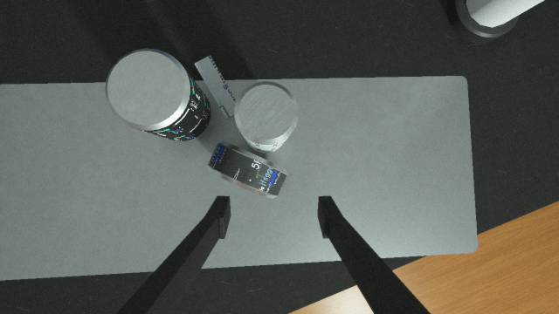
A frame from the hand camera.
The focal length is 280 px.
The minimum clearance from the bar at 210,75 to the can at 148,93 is 7 mm.
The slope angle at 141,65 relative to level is 0 degrees.
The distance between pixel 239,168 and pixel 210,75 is 148 mm.
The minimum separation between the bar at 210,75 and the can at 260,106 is 14 mm.
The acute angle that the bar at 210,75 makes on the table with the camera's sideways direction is 60 degrees.
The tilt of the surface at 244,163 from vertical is 85 degrees.
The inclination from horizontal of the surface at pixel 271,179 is 40 degrees.
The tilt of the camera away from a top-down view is 4 degrees.
